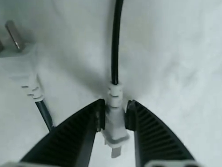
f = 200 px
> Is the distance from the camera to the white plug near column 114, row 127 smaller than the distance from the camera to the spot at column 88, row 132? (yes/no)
No.
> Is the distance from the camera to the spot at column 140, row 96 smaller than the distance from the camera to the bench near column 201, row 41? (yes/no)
No.
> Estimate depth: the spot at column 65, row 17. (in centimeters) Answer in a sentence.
The distance between the lens and the spot at column 65, row 17 is 10.7 centimeters.
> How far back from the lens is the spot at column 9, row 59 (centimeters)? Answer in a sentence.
The z-distance from the camera to the spot at column 9, row 59 is 11.2 centimeters.
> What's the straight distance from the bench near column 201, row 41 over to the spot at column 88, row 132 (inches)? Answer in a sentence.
The bench near column 201, row 41 and the spot at column 88, row 132 are 3.0 inches apart.
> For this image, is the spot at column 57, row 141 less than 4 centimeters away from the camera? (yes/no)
No.
